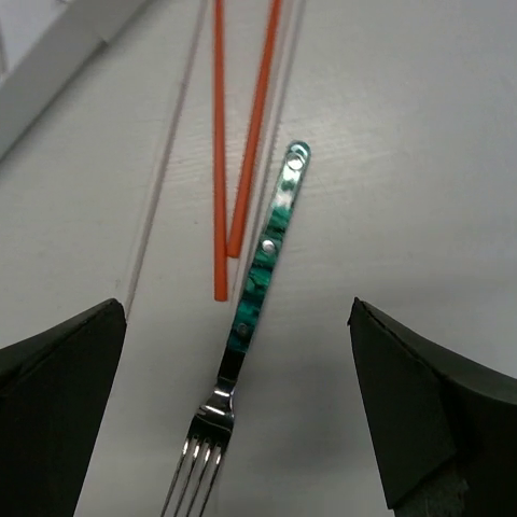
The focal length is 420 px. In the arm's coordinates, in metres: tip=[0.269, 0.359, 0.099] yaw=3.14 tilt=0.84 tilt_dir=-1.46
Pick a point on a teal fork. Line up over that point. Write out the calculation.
Teal fork: at (253, 282)
Going straight down, the gripper lands at: (261, 288)
Gap right in the image ≈ -0.004 m
Gap up in the image ≈ 0.003 m
Image right, in the arm's axes = (cos(yaw), sin(yaw)) = (cos(3.14), sin(3.14)) = (-1.000, 0.002)
Image up, in the arm's axes = (-sin(yaw), cos(yaw)) = (-0.002, -1.000)
Move = gap right × image right + gap up × image up = -0.004 × (-1.000, 0.002) + 0.003 × (-0.002, -1.000) = (0.004, -0.003) m
New position = tip + move = (0.269, 0.359) + (0.004, -0.003) = (0.273, 0.356) m
Length of the move = √(0.004² + (-0.003)²) = 0.005 m
Lined up to begin with (within 0.02 m)? 0.005 < 0.02, so yes
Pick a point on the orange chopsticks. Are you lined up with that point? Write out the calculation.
Orange chopsticks: at (221, 162)
Going straight down, the gripper lands at: (261, 288)
Gap right in the image ≈ -0.023 m
Gap up in the image ≈ 0.067 m
Image right, in the arm's axes = (cos(yaw), sin(yaw)) = (cos(3.14), sin(3.14)) = (-1.000, 0.002)
Image up, in the arm's axes = (-sin(yaw), cos(yaw)) = (-0.002, -1.000)
Move = gap right × image right + gap up × image up = -0.023 × (-1.000, 0.002) + 0.067 × (-0.002, -1.000) = (0.023, -0.067) m
New position = tip + move = (0.269, 0.359) + (0.023, -0.067) = (0.292, 0.292) m
Length of the move = √(0.023² + (-0.067)²) = 0.071 m
Lined up (within 0.02 m)? 0.071 ≥ 0.02, so no
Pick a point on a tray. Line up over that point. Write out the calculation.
Tray: at (8, 119)
Going straight down, the gripper lands at: (261, 288)
Gap right in the image ≈ -0.134 m
Gap up in the image ≈ 0.089 m
Image right, in the arm's axes = (cos(yaw), sin(yaw)) = (cos(3.14), sin(3.14)) = (-1.000, 0.002)
Image up, in the arm's axes = (-sin(yaw), cos(yaw)) = (-0.002, -1.000)
Move = gap right × image right + gap up × image up = -0.134 × (-1.000, 0.002) + 0.089 × (-0.002, -1.000) = (0.134, -0.089) m
New position = tip + move = (0.269, 0.359) + (0.134, -0.089) = (0.403, 0.270) m
Length of the move = √(0.134² + (-0.089)²) = 0.161 m
Lined up to begin with (within 0.02 m)? 0.161 ≥ 0.02, so no
